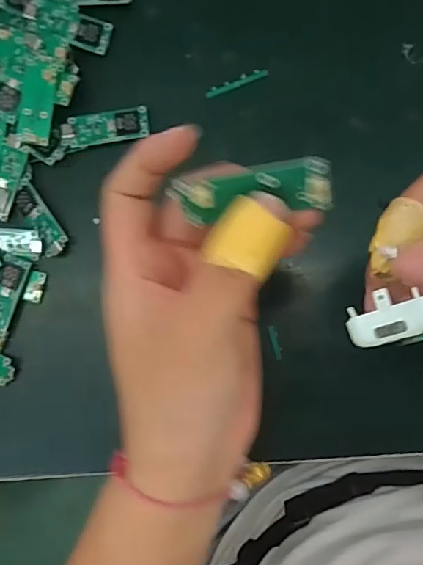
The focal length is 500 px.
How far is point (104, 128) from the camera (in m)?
0.29
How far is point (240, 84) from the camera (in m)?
0.29
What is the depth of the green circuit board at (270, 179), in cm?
15.9
